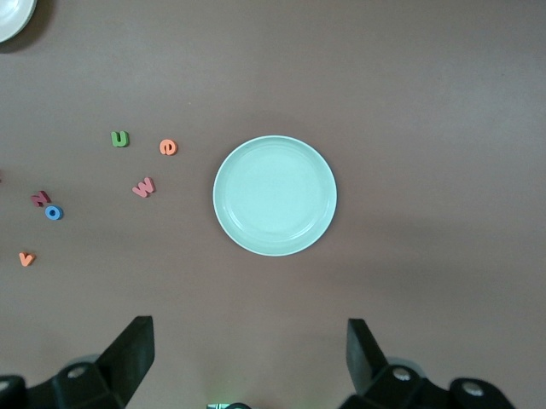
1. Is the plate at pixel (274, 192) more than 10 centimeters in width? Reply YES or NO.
YES.
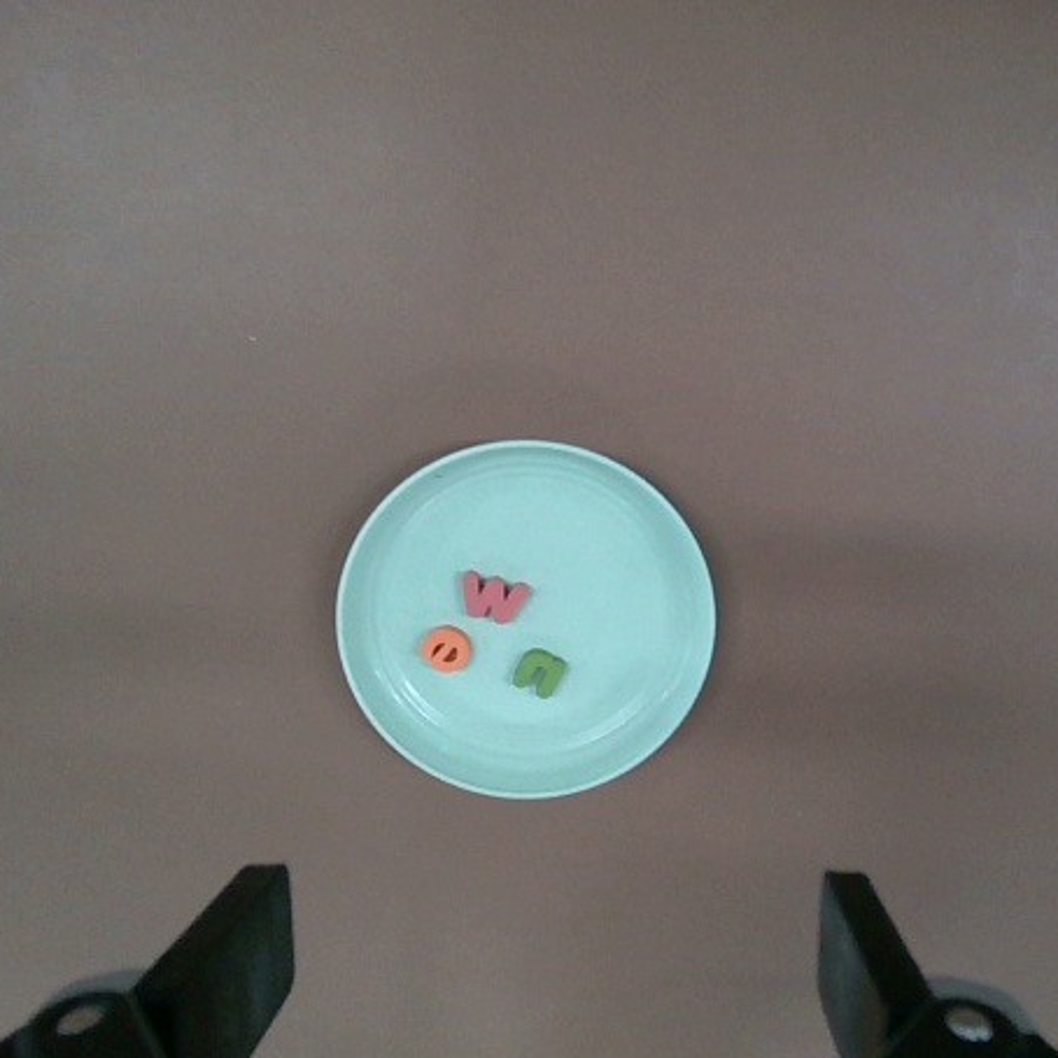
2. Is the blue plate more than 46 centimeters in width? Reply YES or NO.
NO.
